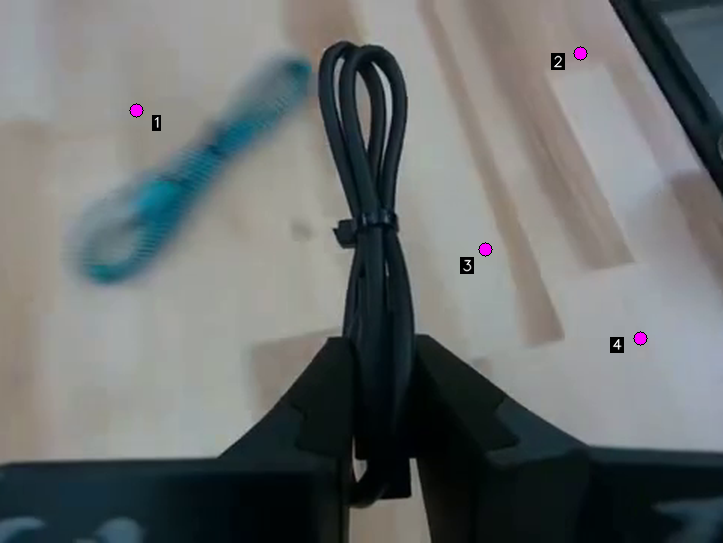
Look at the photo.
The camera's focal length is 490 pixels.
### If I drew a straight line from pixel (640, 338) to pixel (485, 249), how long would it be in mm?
73

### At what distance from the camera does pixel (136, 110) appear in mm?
245

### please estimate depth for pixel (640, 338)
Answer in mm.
210

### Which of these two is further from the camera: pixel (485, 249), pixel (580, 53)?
pixel (580, 53)

